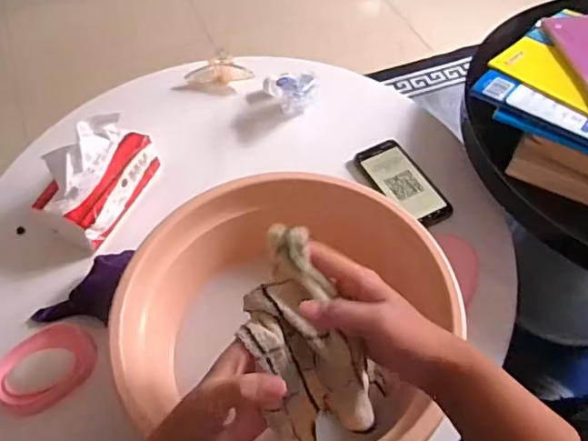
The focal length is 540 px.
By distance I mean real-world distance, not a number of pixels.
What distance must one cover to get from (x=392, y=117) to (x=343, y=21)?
87.9 cm

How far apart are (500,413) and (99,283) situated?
1.690 ft

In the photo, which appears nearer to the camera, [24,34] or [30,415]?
[30,415]

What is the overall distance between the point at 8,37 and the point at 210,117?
140.8cm

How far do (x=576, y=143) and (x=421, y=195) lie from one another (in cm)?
22.6

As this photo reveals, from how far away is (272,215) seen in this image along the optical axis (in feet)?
2.206

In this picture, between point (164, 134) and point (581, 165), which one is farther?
point (164, 134)

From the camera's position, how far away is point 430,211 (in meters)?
0.797

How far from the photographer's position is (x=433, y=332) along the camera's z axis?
0.422 metres

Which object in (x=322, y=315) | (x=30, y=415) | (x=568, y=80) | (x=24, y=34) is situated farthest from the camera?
(x=24, y=34)

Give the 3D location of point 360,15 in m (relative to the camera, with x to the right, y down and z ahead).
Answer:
(0.203, -0.630, 1.658)

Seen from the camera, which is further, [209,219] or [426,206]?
[426,206]

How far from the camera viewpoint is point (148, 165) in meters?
0.839

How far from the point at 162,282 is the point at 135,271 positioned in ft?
0.118

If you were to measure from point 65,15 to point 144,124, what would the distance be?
4.403 ft

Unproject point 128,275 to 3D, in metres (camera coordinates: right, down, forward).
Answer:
(-0.186, 0.062, 0.608)

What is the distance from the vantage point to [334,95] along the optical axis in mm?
980

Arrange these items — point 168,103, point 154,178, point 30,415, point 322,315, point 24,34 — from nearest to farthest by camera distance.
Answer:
point 322,315
point 30,415
point 154,178
point 168,103
point 24,34

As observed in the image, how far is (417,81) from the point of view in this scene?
1.580m

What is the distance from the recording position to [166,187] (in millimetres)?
846

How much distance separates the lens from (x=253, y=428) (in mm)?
449

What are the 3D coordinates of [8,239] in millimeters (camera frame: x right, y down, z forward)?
(-428, 29, 806)

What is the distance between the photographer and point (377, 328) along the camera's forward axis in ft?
1.345
